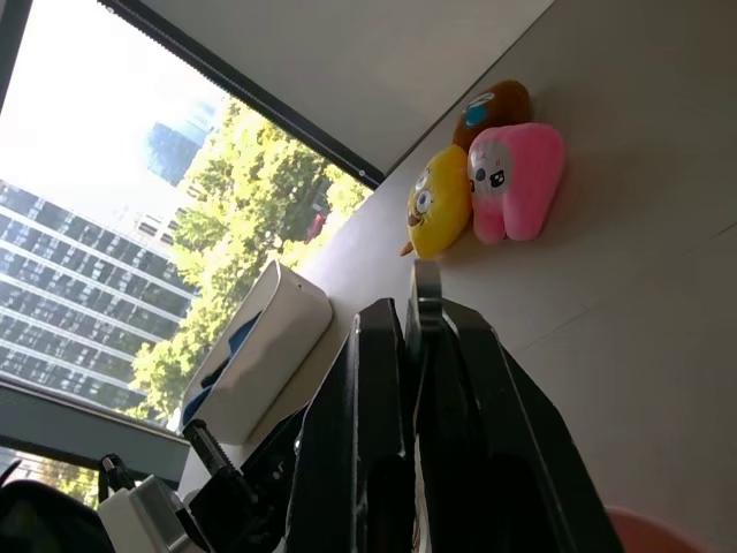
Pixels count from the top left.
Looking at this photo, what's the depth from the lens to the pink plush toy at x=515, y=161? 0.33 meters
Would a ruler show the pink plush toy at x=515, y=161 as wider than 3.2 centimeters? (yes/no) yes
